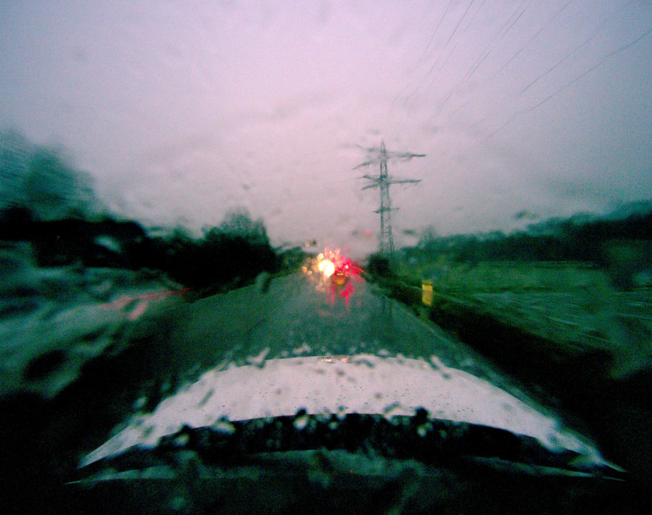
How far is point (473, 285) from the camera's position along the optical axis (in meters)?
31.9

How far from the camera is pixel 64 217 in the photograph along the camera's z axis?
10251 mm

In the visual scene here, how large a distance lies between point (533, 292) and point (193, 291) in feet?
100

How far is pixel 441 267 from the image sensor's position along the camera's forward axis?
8284 millimetres

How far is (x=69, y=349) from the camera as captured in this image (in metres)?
2.78

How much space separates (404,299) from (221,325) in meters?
6.33

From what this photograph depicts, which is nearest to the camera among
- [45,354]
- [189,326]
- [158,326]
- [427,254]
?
[45,354]

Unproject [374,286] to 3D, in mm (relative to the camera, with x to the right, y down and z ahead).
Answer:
(2997, 1753, 15379)

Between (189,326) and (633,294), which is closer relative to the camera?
(189,326)

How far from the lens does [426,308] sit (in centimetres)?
792

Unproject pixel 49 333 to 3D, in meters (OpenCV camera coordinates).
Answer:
(-2.76, 0.75, 2.62)

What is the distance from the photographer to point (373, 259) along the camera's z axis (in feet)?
103

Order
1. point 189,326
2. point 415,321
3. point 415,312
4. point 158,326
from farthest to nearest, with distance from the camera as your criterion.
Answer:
point 415,312, point 415,321, point 189,326, point 158,326

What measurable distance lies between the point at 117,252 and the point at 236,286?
6.07m

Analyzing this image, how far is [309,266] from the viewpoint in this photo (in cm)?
5885

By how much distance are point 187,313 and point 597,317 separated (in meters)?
20.4

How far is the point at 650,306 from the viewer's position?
16345mm

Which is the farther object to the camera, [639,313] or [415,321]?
[639,313]

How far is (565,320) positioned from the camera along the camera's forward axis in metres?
13.7

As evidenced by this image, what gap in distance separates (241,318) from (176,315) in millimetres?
2562

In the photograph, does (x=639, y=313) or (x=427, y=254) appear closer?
(x=427, y=254)

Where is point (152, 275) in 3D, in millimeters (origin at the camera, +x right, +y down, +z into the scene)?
(-2889, 296, 4339)

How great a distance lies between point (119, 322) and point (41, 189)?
11549 millimetres
